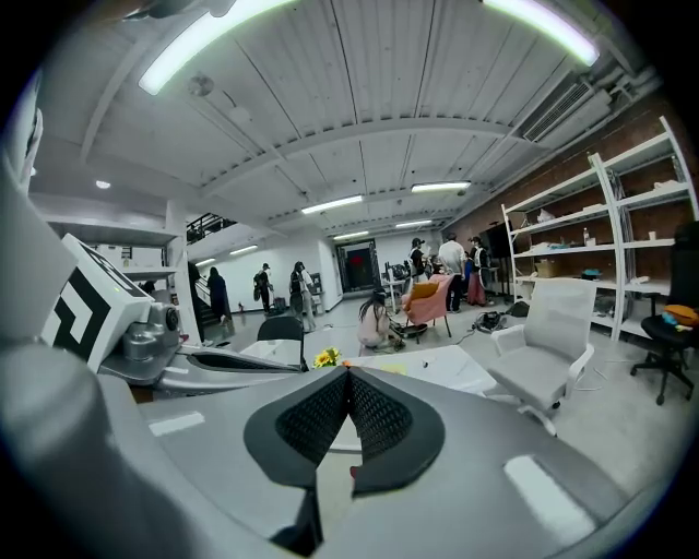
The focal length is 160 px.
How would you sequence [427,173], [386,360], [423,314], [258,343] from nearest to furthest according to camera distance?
[386,360] → [258,343] → [423,314] → [427,173]

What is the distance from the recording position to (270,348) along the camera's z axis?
1.20 m

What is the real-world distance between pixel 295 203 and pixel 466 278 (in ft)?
13.83

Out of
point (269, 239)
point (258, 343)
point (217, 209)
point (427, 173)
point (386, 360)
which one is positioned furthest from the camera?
point (269, 239)

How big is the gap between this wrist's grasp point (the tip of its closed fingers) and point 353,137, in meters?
2.31

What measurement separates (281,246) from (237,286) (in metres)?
2.17

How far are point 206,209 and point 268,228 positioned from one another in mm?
1694

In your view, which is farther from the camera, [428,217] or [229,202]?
[428,217]

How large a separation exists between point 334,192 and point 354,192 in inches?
17.41

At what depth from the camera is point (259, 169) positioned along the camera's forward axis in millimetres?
1793

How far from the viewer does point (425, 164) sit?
2465 millimetres

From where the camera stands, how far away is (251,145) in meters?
1.56

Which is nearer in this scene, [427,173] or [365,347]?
[365,347]

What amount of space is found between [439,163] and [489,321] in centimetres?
285.3

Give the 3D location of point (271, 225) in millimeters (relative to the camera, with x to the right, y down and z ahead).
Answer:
(-2030, -1535, 3874)

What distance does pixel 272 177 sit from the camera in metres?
2.31

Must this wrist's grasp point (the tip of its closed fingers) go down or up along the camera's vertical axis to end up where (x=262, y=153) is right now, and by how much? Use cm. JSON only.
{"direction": "up", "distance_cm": 185.0}

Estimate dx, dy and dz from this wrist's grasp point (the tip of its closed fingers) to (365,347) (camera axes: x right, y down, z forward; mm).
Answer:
(220, 841, 2156)

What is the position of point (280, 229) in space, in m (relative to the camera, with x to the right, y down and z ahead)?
(-2.053, -1.618, 4.482)

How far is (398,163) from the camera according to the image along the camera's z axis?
7.996 feet

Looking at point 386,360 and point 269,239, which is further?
point 269,239

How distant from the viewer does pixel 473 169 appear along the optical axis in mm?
2435

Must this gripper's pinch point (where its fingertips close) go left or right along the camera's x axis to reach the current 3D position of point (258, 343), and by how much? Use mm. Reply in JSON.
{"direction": "left", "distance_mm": 748}

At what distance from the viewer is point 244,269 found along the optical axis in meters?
5.04

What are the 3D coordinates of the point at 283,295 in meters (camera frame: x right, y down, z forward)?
(-2.107, 0.325, 4.979)

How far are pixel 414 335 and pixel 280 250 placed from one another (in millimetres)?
4484

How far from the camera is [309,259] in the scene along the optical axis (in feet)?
16.04
